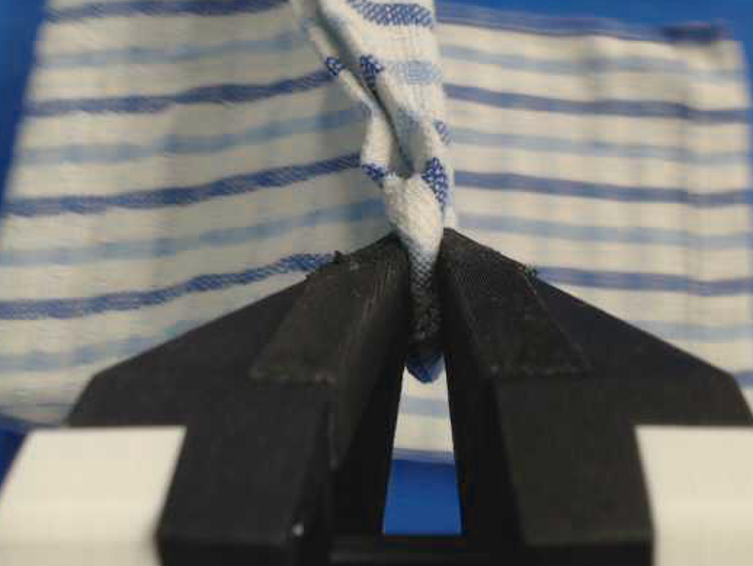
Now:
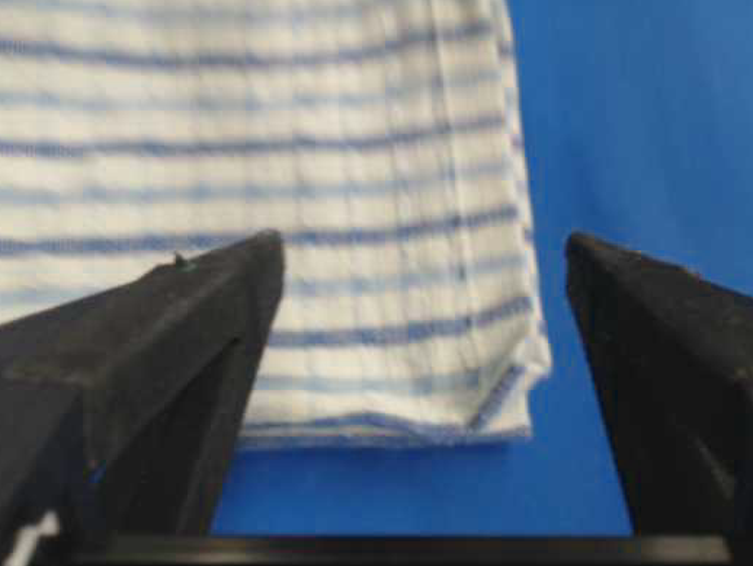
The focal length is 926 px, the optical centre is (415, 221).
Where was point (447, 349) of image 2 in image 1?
hidden
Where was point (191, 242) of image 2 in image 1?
hidden
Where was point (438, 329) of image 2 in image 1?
hidden
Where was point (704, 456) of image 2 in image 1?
on the gripper
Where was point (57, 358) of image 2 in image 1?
on the gripper
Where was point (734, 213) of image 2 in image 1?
out of view
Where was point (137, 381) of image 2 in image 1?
on the gripper
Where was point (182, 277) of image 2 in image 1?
on the gripper
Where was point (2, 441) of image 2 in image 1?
on the gripper
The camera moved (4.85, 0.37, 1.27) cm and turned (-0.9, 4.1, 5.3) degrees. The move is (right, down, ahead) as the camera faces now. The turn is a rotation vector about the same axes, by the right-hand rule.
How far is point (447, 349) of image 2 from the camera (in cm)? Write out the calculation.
In image 1: hidden, so can't triangulate
Depth: about 23.4 cm
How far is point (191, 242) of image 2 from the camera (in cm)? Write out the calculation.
In image 1: hidden, so can't triangulate
Depth: about 24.1 cm
